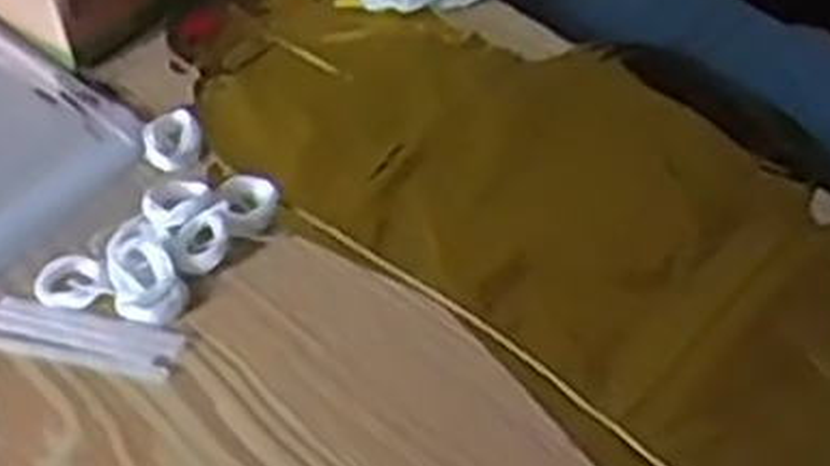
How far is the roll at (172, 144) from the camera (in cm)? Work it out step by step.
Opposite edges: (172, 110), (172, 173)
Actual size: about 2.8 cm
Size in pixels = 173 - 110 = 63 px
Focal length: about 1400 px
Depth = focal length * actual size / size in pixels = 1400 * 2.8 / 63 = 62.2 cm
